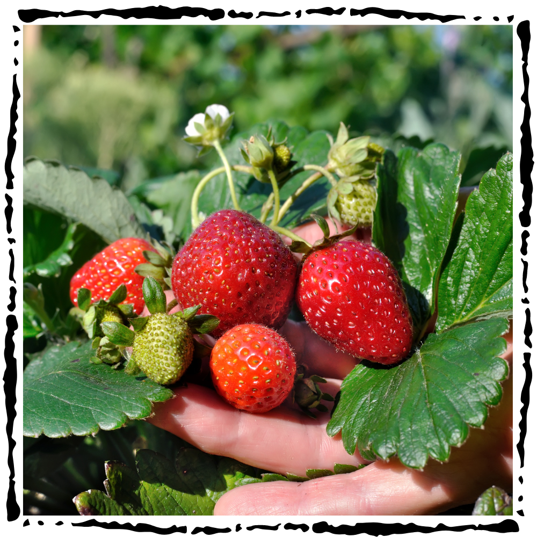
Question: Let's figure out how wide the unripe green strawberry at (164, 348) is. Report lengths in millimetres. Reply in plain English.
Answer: About 18 mm.

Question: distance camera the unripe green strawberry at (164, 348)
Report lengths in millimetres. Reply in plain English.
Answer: Somewhere near 233 mm.

